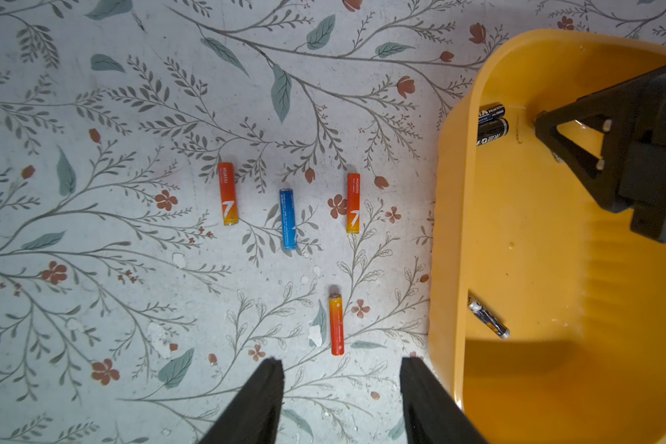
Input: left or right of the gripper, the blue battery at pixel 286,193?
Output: left
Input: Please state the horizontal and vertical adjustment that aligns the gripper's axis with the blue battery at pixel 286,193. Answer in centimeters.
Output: 4.7 centimeters to the left, then 2.3 centimeters up
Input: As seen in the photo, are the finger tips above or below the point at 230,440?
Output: above
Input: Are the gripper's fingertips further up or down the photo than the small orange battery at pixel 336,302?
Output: down
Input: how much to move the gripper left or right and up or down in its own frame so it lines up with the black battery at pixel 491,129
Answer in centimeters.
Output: 11.2 centimeters to the right, then 6.1 centimeters up
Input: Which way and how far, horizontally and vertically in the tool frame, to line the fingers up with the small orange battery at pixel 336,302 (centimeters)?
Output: 1.0 centimeters to the left, then 5.0 centimeters down
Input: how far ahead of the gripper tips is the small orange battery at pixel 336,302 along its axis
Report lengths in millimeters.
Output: 89 millimeters
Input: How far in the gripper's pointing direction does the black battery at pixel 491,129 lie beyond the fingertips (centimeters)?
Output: 15.0 centimeters
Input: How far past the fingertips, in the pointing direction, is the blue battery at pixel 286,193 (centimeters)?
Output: 11.8 centimeters
